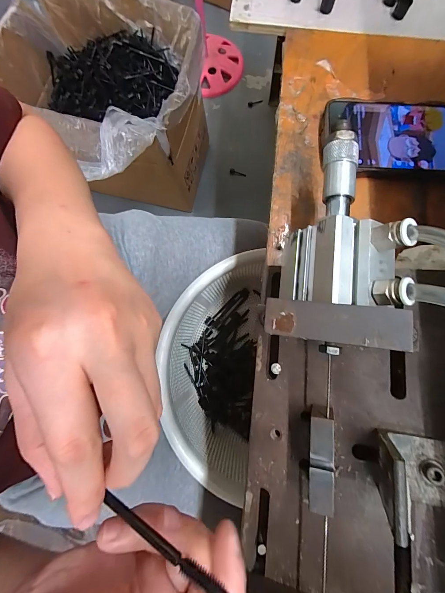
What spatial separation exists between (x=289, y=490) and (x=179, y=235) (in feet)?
1.094

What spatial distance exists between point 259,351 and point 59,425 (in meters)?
0.140

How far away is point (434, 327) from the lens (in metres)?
0.179

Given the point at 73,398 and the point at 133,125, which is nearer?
the point at 73,398

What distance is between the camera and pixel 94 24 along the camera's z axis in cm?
67.3

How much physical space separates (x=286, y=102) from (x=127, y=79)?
2.027 ft

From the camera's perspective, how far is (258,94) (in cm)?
102.7

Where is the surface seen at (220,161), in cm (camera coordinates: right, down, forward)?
(-0.3, -53.2, 102.0)

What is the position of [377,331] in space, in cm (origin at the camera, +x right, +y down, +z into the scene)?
(7.4, 1.6, 12.8)

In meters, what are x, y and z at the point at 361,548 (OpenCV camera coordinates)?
(0.087, 0.154, 0.182)

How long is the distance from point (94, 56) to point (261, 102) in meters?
0.640

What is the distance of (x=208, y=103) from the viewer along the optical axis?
103.2 cm

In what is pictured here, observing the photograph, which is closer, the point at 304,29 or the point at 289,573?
the point at 289,573

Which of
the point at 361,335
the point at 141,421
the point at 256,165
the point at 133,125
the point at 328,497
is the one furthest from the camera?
the point at 256,165

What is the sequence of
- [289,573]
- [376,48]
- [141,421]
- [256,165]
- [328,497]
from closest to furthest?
[141,421]
[328,497]
[289,573]
[376,48]
[256,165]

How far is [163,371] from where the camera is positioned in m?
0.426

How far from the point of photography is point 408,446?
0.173m

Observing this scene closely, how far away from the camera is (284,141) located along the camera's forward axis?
0.834ft

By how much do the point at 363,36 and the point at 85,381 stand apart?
40.3cm

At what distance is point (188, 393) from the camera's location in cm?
47.8

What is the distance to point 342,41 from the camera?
0.261 metres

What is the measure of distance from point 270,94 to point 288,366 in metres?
1.189

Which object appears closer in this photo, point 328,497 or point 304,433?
point 328,497
